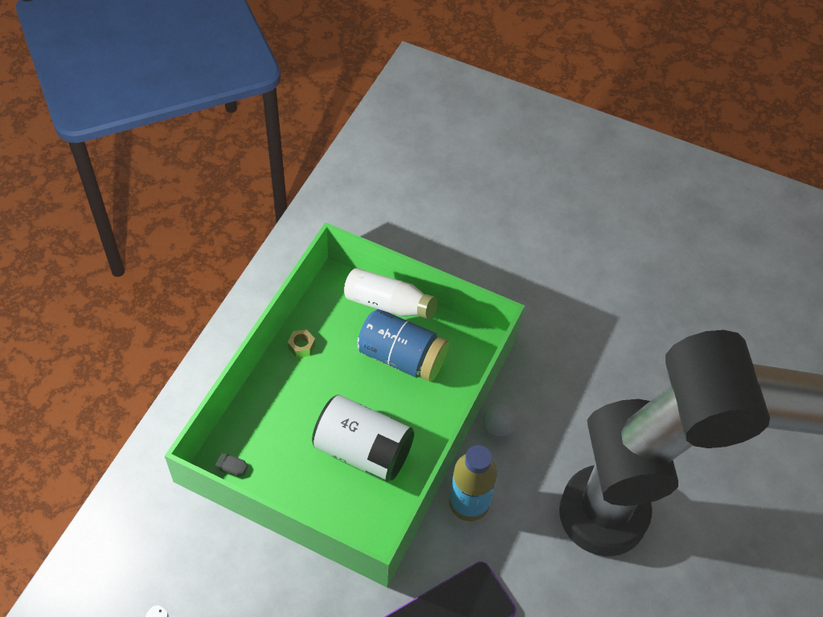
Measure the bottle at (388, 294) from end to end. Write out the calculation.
True size ≈ 12.8 cm
Opposite edges: (345, 281), (435, 309)
Apparent size = √((435 - 345)² + (309 - 281)²) = 94 px
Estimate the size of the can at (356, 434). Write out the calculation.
True size ≈ 11.9 cm
Opposite edges: (318, 417), (406, 457)
Apparent size = √((406 - 318)² + (457 - 417)²) = 97 px
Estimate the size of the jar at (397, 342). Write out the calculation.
True size ≈ 11.6 cm
Opposite edges: (362, 327), (442, 362)
Apparent size = √((442 - 362)² + (362 - 327)²) = 87 px
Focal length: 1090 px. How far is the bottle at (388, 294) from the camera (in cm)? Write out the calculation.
Depth = focal length × true size / apparent size = 1090 × 12.8 / 94 = 148.4 cm
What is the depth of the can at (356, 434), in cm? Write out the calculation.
Depth = focal length × true size / apparent size = 1090 × 11.9 / 97 = 133.7 cm
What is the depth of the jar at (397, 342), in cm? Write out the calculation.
Depth = focal length × true size / apparent size = 1090 × 11.6 / 87 = 145.3 cm
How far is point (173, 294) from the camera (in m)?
2.368
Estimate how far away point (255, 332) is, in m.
1.407
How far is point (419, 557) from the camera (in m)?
1.321
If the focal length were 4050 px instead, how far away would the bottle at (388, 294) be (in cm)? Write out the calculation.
Depth = focal length × true size / apparent size = 4050 × 12.8 / 94 = 551.5 cm
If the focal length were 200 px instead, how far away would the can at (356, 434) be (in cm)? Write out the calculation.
Depth = focal length × true size / apparent size = 200 × 11.9 / 97 = 24.5 cm
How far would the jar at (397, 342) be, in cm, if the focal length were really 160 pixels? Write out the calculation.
Depth = focal length × true size / apparent size = 160 × 11.6 / 87 = 21.3 cm
